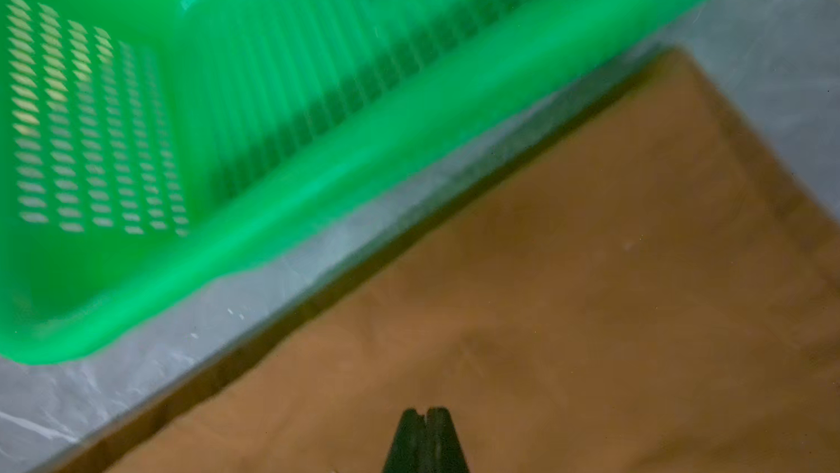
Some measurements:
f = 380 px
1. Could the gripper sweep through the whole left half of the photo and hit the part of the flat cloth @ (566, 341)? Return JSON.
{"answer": "no"}
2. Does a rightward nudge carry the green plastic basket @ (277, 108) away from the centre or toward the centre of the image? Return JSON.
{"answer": "toward the centre"}
